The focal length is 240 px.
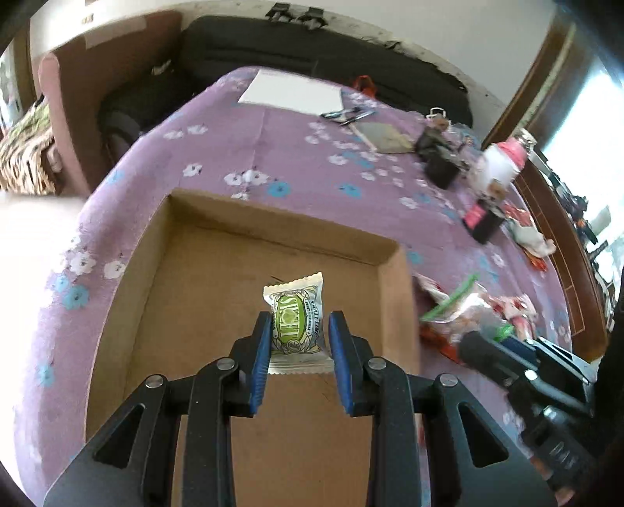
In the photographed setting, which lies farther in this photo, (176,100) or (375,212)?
(176,100)

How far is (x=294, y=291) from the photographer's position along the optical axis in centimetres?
12.5

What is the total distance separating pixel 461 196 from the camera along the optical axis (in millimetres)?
349

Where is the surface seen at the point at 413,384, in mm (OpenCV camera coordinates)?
(41, 46, 71)

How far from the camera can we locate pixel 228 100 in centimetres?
32.8

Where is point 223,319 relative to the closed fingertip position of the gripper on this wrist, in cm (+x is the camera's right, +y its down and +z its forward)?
(-5.5, 1.1, 3.2)

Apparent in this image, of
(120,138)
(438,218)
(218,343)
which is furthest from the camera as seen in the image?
(120,138)

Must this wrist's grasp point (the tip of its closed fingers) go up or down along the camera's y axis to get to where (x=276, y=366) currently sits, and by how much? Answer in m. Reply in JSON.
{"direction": "down", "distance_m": 0.023}

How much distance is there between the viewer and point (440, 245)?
0.864 feet

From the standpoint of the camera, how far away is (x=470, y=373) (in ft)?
0.609

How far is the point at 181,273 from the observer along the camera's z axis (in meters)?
0.171

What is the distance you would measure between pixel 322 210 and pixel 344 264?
2.54 inches

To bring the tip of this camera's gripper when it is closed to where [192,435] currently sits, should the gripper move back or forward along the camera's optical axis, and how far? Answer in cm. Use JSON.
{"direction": "back", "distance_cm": 8.5}

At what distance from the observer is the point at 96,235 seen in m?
0.158

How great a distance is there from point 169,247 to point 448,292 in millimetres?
282

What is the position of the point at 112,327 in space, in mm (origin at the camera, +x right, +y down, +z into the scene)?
(-122, 47, 116)

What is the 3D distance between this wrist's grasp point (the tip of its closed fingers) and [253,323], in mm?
51

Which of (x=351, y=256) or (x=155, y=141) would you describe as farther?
(x=155, y=141)

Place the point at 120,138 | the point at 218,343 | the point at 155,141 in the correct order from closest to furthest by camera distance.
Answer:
the point at 218,343
the point at 155,141
the point at 120,138

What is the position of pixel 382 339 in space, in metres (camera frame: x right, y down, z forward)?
(0.065, 0.066, 0.176)

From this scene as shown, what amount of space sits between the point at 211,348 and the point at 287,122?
1.060 ft

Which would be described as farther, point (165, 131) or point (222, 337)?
point (165, 131)

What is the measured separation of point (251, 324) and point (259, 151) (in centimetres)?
20.4

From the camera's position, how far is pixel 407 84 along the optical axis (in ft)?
3.331

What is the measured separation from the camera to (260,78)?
0.400 meters

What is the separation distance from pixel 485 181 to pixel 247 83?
50.8 cm

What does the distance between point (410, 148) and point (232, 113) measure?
0.314 meters
